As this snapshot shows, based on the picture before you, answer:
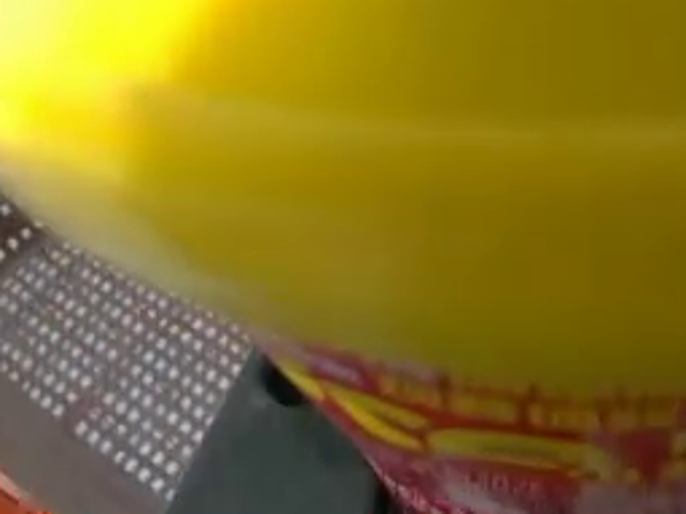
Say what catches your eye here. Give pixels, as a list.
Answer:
- can (547,448)

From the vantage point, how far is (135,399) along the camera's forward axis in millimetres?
559

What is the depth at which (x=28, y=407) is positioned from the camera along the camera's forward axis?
0.56 meters

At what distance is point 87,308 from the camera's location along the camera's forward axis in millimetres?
598

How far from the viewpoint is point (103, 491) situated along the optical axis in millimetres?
525

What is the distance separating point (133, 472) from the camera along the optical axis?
0.53 m
